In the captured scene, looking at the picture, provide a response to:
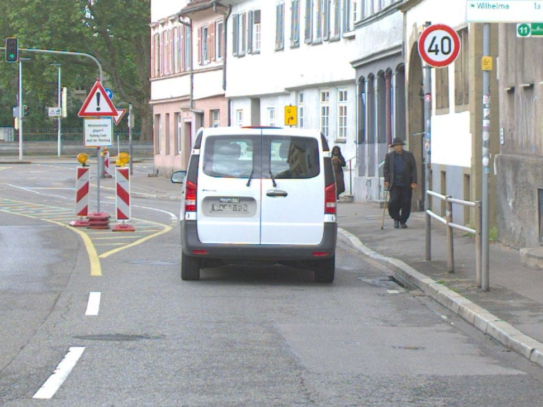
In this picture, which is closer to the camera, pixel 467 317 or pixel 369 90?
pixel 467 317

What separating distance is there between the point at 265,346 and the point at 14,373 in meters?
2.73

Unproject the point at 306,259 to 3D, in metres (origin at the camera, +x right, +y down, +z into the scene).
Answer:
(0.40, 0.63, 21.91)

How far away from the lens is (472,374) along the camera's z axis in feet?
45.8

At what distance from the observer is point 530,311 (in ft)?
60.6

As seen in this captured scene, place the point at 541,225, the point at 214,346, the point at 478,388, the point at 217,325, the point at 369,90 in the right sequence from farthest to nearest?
1. the point at 369,90
2. the point at 541,225
3. the point at 217,325
4. the point at 214,346
5. the point at 478,388

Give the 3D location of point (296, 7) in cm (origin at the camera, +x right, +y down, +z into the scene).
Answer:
(86, -664, 6534)

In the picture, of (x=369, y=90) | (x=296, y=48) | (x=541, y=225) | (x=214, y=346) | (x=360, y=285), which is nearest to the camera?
(x=214, y=346)

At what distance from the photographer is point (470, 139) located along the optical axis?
3470 centimetres

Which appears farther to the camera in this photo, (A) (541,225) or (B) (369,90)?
(B) (369,90)

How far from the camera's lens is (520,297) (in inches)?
781

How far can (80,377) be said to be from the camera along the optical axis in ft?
43.2

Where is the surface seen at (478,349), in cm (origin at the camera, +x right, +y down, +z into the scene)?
(174, 122, 1613)

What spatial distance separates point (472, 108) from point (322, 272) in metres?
12.5

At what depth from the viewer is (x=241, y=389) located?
41.5 feet

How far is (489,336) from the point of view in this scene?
56.9 ft

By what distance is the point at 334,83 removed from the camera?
2385 inches

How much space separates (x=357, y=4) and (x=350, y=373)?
44999 mm

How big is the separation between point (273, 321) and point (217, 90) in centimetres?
5864

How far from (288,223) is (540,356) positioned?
7.27m

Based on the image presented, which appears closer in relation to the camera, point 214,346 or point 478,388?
point 478,388

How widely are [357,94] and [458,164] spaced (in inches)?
904

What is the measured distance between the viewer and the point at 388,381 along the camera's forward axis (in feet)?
44.3
